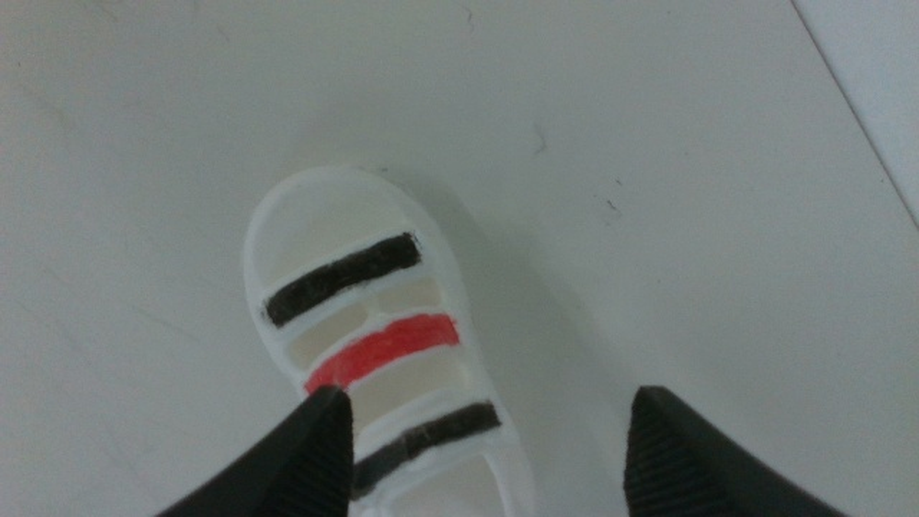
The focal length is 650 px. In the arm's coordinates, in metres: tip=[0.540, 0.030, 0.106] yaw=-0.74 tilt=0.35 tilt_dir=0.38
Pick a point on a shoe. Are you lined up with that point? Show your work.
Shoe: at (376, 345)
Going straight down, the gripper lands at: (446, 358)
Offset right in the image ≈ -0.020 m
Offset up in the image ≈ 0.006 m
Image right, in the arm's axes = (cos(yaw), sin(yaw)) = (cos(-0.74), sin(-0.74)) = (0.738, -0.674)
Image up, in the arm's axes = (-sin(yaw), cos(yaw)) = (0.674, 0.738)
Move = offset right × image right + offset up × image up = -0.020 × (0.738, -0.674) + 0.006 × (0.674, 0.738) = (-0.011, 0.018) m
New position = tip + move = (0.540, 0.030) + (-0.011, 0.018) = (0.529, 0.048) m
Distance to move = √((-0.011)² + 0.018²) = 0.021 m
Lined up (within 0.02 m)? 0.021 ≥ 0.02, so no
